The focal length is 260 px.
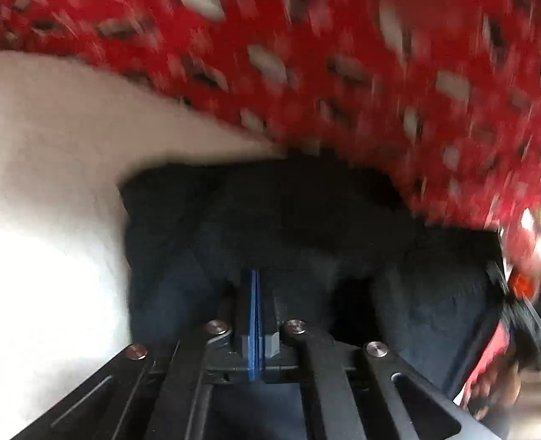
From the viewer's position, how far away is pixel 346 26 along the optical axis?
0.424 ft

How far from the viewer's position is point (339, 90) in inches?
7.28

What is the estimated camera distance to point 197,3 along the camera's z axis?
118mm

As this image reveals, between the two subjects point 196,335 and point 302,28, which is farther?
point 302,28

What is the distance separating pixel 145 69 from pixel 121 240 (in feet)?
0.463

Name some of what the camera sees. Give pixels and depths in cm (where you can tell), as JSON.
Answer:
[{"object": "dark navy garment", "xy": [309, 227]}, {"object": "red blanket", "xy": [309, 37], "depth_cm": 14.2}, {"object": "white bedsheet", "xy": [23, 194]}]

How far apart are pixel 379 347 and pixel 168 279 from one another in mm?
113

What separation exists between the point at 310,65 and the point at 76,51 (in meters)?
0.199

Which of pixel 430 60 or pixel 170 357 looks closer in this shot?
pixel 170 357

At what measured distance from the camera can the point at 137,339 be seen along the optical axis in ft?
0.412

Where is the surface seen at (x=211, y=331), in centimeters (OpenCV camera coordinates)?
(-1.9, 3.7, 7.8)

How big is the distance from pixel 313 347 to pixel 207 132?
0.203 m

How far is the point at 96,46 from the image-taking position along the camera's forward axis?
139mm

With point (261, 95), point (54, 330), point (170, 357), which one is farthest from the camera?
point (261, 95)

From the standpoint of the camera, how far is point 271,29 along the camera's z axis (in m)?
0.139

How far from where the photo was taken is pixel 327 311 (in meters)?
0.164

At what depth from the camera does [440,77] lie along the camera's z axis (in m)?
0.147

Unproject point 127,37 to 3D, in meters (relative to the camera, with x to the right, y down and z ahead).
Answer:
(-0.108, -0.138, 0.137)
